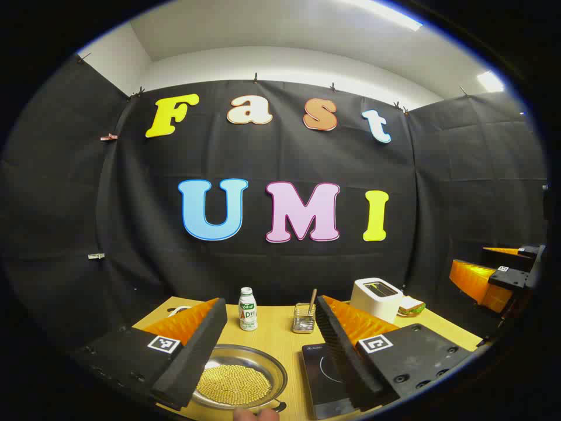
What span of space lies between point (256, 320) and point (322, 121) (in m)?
1.111

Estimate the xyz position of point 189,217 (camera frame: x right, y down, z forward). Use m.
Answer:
(-0.428, 0.038, 0.802)

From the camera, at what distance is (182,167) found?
81.0cm

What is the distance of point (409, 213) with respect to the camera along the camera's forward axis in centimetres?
91.9

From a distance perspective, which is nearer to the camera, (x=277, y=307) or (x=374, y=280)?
(x=374, y=280)

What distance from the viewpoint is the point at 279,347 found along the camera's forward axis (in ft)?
1.456

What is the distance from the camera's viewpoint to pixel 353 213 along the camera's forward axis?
0.889 meters

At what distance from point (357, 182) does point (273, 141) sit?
1.603ft

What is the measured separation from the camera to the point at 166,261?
76.0 cm

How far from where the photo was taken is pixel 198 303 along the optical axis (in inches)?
28.24

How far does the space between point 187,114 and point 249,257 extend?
946 millimetres

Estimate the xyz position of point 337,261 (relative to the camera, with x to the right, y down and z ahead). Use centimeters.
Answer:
(28.5, 28.5, 86.5)

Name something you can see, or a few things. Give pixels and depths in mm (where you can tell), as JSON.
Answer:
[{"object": "stick", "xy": [313, 297]}, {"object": "steel pot", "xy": [239, 380]}, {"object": "black induction cooktop", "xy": [322, 374]}, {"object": "sandwich", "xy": [411, 305], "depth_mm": 483}, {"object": "small white bottle", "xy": [248, 309], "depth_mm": 532}]

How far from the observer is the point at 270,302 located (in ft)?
2.719

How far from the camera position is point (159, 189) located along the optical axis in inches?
30.86

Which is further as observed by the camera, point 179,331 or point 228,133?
point 228,133

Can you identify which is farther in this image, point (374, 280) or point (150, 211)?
point (150, 211)

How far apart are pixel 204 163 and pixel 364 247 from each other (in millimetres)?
934
